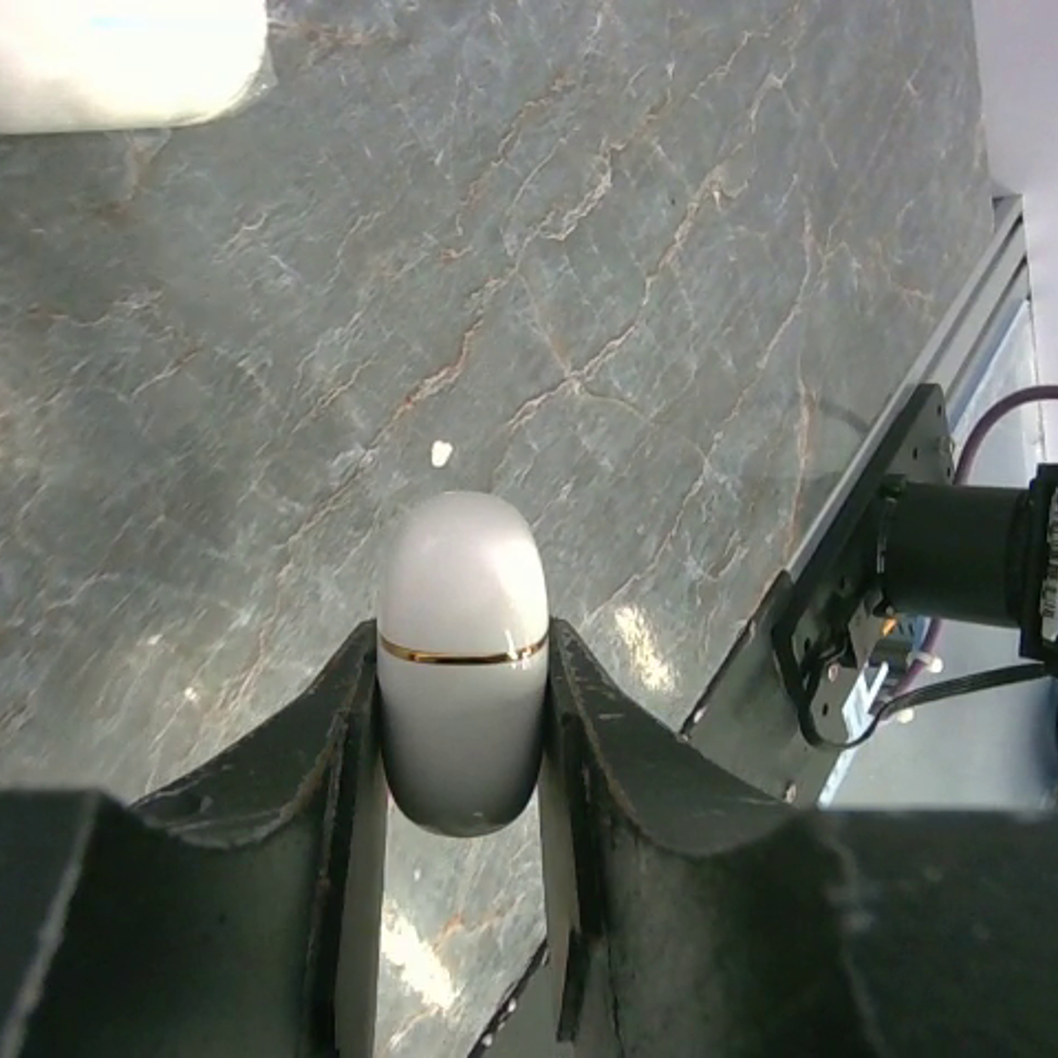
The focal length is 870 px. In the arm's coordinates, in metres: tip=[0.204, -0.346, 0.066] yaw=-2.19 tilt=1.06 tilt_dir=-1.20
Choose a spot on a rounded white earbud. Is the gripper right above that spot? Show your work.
Rounded white earbud: pixel (461, 600)
Where the gripper would land: (288, 608)
Gap right in the image ~ -0.029 m (measured in the arm's xy plane; from this camera angle, the point appears right of the landing spot)
Gap up in the image ~ 0.014 m
Image right, in the arm's axes = (cos(yaw), sin(yaw)) = (cos(-2.19), sin(-2.19)) = (-0.580, -0.814)
Image up, in the arm's axes = (-sin(yaw), cos(yaw)) = (0.814, -0.580)
Move = gap right * image right + gap up * image up = -0.029 * (-0.580, -0.814) + 0.014 * (0.814, -0.580) = (0.028, 0.015) m
Goal = tip + move = (0.204, -0.346) + (0.028, 0.015) = (0.232, -0.331) m
Length of the move = sqrt(0.028**2 + 0.015**2) = 0.032 m
Lined up (within 0.02 m)? 0.032 >= 0.02, so no
